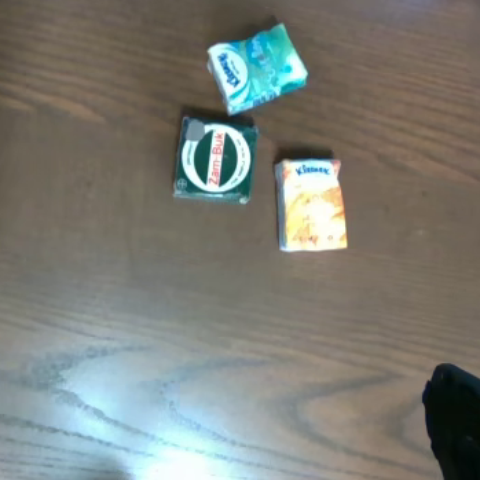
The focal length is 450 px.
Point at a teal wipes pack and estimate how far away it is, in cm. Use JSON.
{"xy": [255, 66], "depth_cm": 35.7}
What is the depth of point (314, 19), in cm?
40.2
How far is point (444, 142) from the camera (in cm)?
40.5
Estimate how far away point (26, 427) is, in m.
0.357
